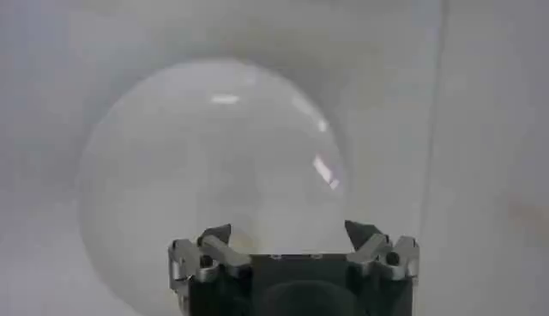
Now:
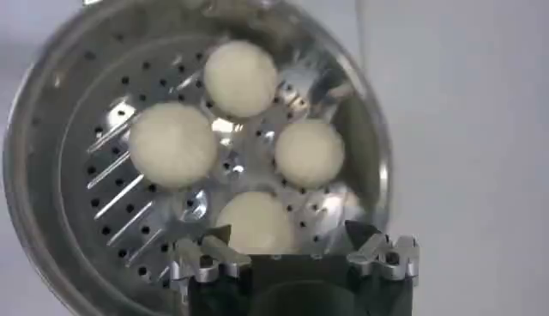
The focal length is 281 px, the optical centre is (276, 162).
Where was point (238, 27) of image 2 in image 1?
out of view
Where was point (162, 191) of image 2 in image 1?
out of view
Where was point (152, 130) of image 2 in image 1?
out of view
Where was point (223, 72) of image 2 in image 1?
out of view
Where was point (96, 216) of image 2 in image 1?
out of view
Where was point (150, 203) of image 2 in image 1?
out of view
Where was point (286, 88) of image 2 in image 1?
out of view
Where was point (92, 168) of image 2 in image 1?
out of view
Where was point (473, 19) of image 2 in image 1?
out of view
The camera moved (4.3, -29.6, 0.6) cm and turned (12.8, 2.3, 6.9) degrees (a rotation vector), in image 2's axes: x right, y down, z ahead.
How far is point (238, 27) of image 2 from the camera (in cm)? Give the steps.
Same point in image 1: out of view, so can't triangulate
Estimated depth ≈ 28.2 cm
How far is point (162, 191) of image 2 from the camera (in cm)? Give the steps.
Same point in image 1: out of view, so can't triangulate
Estimated depth ≈ 25.4 cm
